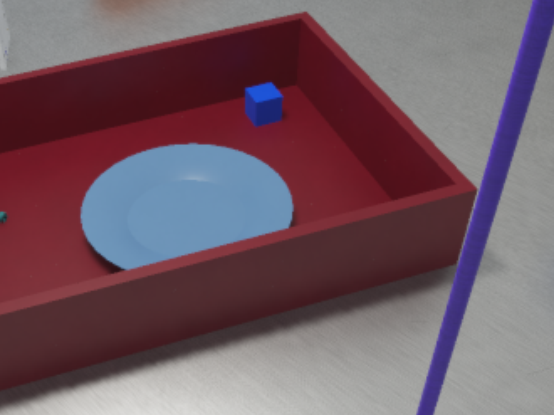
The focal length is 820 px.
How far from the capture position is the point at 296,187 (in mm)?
749

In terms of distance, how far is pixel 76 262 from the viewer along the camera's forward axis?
66.3cm

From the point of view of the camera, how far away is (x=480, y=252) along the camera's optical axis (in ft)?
1.295

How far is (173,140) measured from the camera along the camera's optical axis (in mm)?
800

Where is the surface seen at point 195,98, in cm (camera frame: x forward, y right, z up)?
(83.7, -8.3, 10.8)

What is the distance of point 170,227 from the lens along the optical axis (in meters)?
0.695

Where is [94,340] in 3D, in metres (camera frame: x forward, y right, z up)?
(0.568, -0.130, -0.094)

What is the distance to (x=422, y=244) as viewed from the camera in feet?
2.131

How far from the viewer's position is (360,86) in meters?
0.750

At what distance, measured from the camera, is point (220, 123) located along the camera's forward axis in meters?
0.824

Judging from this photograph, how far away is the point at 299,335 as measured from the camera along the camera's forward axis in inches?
24.24
